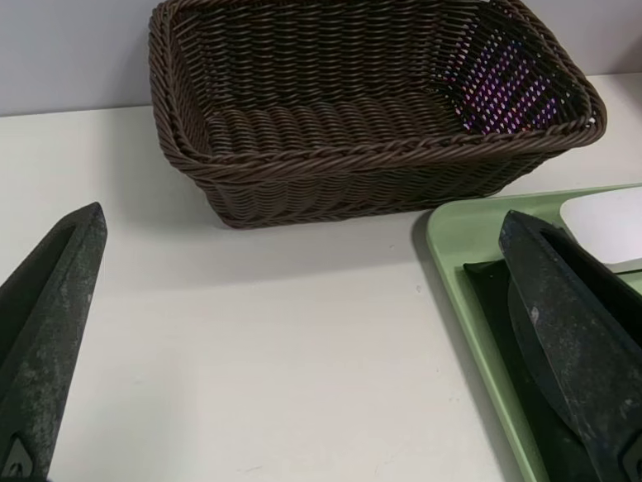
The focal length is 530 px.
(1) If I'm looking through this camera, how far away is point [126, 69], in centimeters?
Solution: 45.5 cm
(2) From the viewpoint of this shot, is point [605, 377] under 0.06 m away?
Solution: Nope
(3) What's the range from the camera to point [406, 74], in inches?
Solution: 19.8 in
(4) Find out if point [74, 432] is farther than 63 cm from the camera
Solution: Nope
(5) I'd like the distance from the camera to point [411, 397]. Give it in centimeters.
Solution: 33.7 cm
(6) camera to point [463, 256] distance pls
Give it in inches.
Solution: 16.0 in
